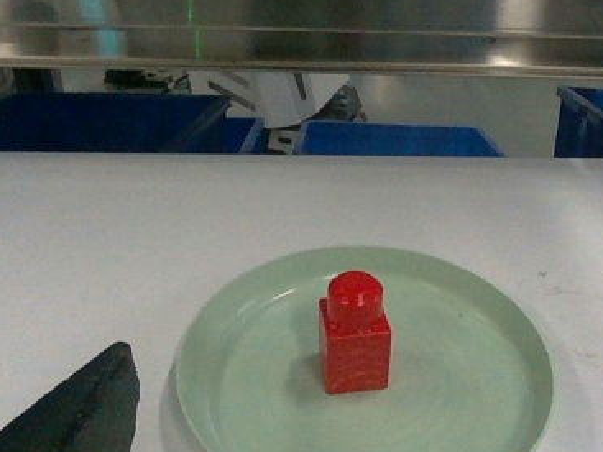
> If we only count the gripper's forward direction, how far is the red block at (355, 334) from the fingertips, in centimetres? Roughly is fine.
~16 centimetres
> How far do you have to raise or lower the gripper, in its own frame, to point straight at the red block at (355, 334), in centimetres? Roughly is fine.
down by 13 centimetres
